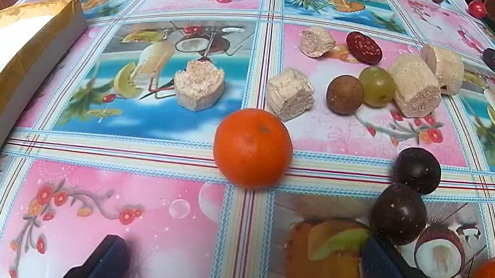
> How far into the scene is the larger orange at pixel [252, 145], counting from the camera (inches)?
I'd estimate 4.3 in.
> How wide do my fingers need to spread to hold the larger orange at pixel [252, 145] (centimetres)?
It measures about 3.2 cm.
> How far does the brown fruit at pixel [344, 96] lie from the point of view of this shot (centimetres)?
14.2 cm from the camera.
